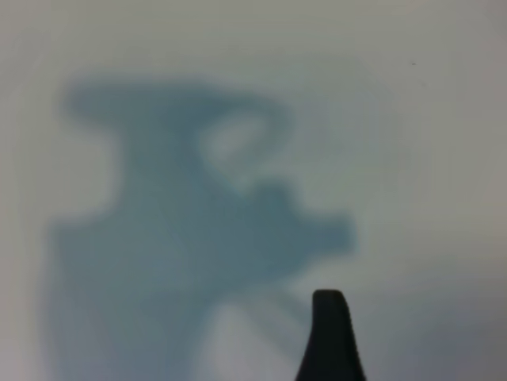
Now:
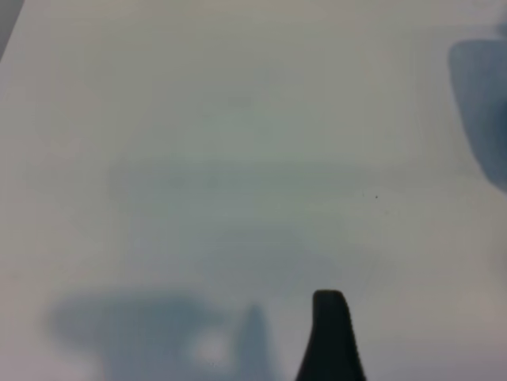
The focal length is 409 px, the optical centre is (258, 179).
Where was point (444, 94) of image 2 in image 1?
out of view
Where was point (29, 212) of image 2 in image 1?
[11, 116]
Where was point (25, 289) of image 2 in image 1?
[23, 205]
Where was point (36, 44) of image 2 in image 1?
out of view
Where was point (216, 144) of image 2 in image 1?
[221, 25]
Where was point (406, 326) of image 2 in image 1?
[430, 246]
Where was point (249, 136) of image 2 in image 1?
[261, 13]
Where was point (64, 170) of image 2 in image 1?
[41, 62]
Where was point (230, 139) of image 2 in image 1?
[237, 18]
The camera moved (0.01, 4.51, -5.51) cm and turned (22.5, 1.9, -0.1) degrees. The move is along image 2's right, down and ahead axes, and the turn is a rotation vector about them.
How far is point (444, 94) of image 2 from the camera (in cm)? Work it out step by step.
Same point in image 1: out of view, so can't triangulate
Estimated depth ≈ 42.9 cm
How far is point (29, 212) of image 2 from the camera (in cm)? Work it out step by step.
Same point in image 1: (11, 116)
Lens distortion: small
With the camera's turn undone = (11, 116) rotated by (-22.5, -1.9, 0.1) degrees = (-13, 279)
Parallax in y = 279 - 212 = 67 px
Pixels from centre = 279 - 179 = 100 px
Depth = (focal length × move down - pixels from centre × move ahead) / parallax = (409 × 4.51 - 100 × (-5.51)) / 67 = (1844.59 - (-551)) / 67 = 2395.59 / 67 = 35.8 cm
